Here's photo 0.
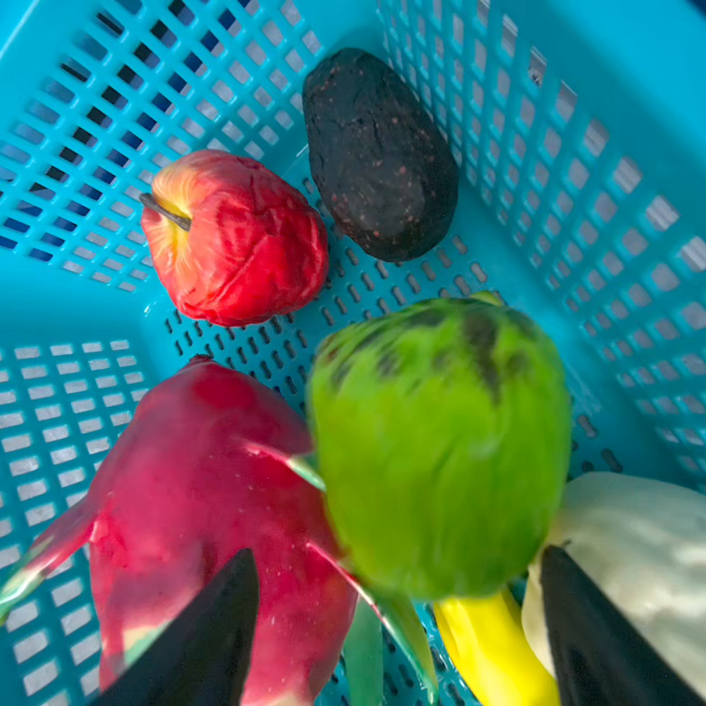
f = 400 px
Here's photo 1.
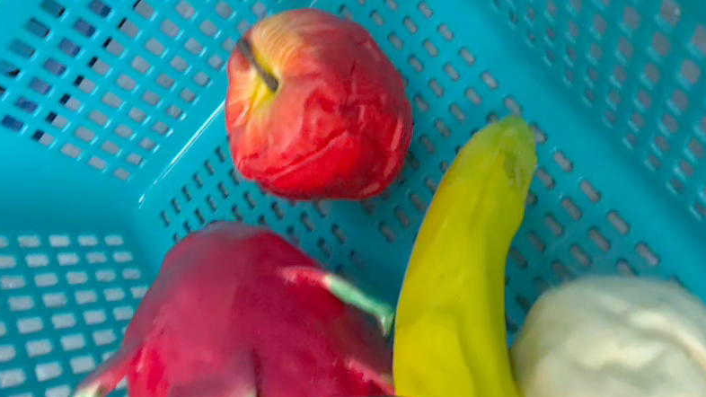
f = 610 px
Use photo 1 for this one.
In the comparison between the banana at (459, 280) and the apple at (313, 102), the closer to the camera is the banana.
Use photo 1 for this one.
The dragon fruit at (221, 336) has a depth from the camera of 7.1 in.
